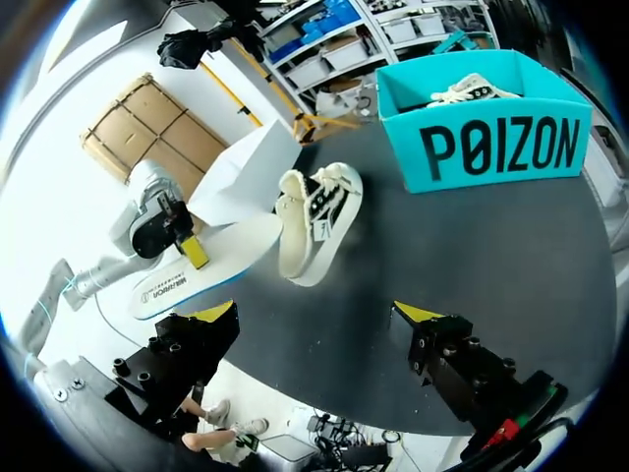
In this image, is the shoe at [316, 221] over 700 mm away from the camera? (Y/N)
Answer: N.
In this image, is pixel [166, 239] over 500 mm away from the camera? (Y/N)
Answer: N.
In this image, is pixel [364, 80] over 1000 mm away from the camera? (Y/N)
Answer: Y.
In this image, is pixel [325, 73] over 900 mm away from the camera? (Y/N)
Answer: Y.
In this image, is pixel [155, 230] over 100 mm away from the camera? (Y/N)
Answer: Y.
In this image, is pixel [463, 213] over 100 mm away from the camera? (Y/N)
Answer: Y.
